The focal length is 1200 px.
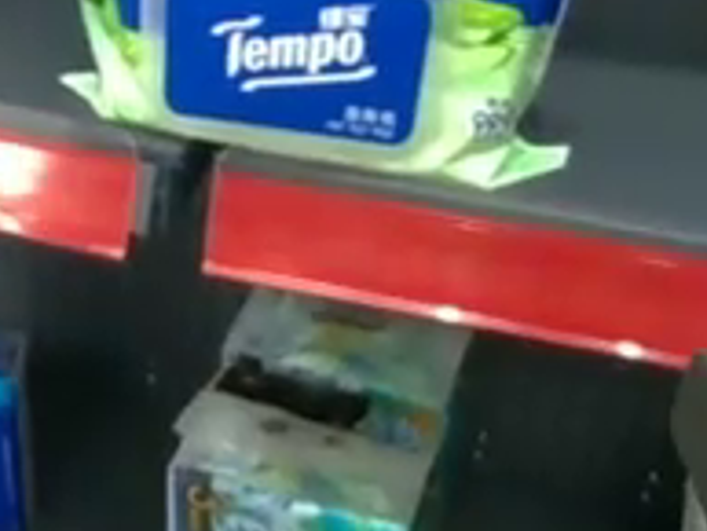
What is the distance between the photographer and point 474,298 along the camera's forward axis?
46.9cm

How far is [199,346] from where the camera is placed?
921 millimetres

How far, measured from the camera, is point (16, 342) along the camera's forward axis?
78.1cm

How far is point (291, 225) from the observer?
1.558ft

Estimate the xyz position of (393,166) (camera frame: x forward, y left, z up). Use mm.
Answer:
(472, -12, 36)

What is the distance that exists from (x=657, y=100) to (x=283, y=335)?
24.9 cm

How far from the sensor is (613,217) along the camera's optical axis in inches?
18.18

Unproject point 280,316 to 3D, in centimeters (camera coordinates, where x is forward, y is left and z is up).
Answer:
(71.6, 4.5, -3.1)

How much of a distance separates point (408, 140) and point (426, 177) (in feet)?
0.054

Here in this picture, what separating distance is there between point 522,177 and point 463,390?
293 mm

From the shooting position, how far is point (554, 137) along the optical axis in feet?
1.680

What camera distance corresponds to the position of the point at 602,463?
911mm

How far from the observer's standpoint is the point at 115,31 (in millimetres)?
473

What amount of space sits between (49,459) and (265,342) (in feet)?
0.920

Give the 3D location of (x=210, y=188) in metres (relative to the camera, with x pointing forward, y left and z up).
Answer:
(0.485, 0.058, 0.030)

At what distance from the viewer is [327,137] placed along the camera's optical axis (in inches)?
18.42
